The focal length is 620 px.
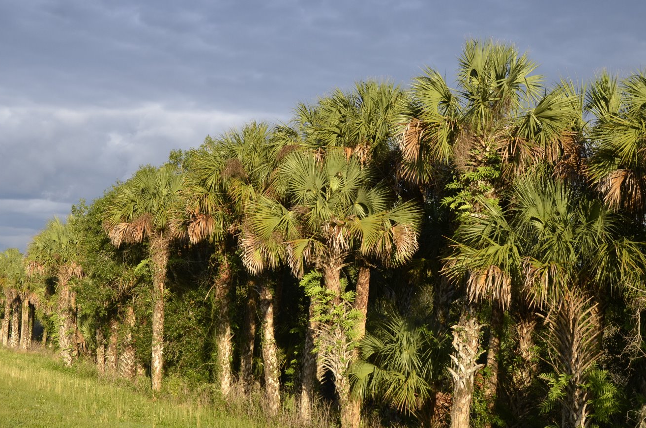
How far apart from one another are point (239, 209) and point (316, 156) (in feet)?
12.6

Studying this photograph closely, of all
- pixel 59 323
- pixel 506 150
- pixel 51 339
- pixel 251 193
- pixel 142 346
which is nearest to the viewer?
pixel 506 150

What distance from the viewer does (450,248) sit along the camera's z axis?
50.3ft

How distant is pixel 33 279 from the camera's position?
50.6 metres

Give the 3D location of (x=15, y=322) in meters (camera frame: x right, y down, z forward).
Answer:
(-32.04, 11.28, 63.86)

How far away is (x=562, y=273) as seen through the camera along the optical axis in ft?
38.0

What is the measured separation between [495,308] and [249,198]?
8.57 meters

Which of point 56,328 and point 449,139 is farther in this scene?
point 56,328

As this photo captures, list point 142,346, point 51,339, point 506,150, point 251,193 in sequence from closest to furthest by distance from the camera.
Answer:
point 506,150 → point 251,193 → point 142,346 → point 51,339

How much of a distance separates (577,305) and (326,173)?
7.11m

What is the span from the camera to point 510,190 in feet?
45.0

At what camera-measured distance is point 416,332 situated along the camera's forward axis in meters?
15.1

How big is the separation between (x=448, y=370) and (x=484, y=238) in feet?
11.6

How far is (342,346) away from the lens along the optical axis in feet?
52.0

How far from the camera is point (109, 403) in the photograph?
19401 mm

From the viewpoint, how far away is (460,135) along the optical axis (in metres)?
13.8

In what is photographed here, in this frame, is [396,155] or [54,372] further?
[54,372]

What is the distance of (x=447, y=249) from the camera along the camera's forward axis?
1556cm

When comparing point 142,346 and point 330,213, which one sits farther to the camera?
point 142,346

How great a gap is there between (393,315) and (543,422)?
4.26 m

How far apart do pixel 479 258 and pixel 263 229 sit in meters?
6.74

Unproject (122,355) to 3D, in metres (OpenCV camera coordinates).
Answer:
(-9.59, 6.76, 29.38)

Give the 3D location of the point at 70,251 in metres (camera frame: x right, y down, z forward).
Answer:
(-15.21, 2.28, 37.07)
